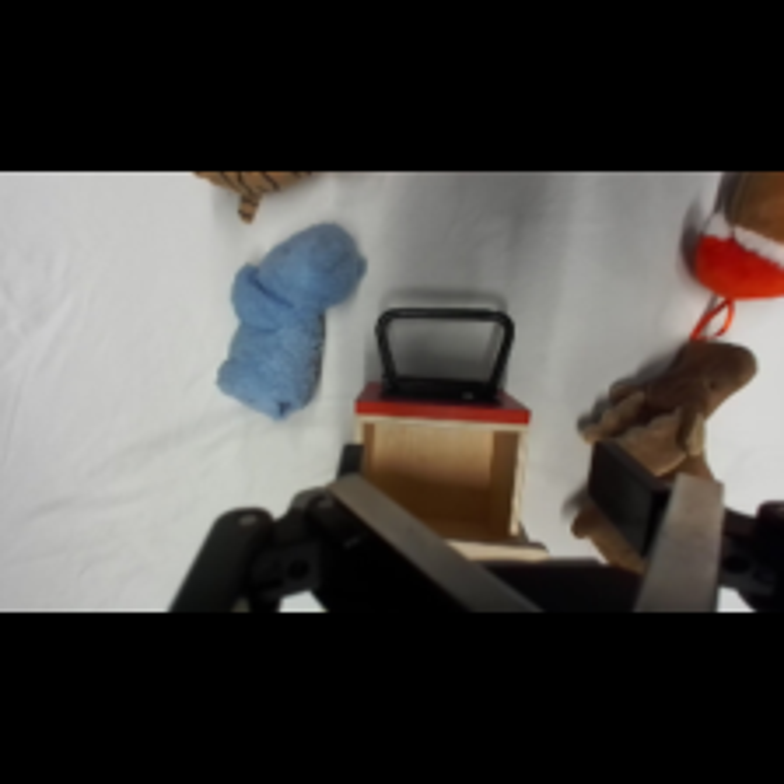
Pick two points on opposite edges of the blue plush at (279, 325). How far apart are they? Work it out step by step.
Physical span ≈ 13.5 cm
Edges: (247, 403), (321, 225)
Span in the image = √((321 - 247)² + (403 - 225)²) = 193 px
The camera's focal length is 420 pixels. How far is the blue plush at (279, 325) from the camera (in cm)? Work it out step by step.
Depth = focal length · physical span / span in the image = 420 · 13.5 / 193 = 29.4 cm
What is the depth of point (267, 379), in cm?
30.2
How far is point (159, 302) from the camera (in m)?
0.36
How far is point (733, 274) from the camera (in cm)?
29.9
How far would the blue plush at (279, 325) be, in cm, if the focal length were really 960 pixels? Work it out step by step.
Depth = focal length · physical span / span in the image = 960 · 13.5 / 193 = 67.2 cm
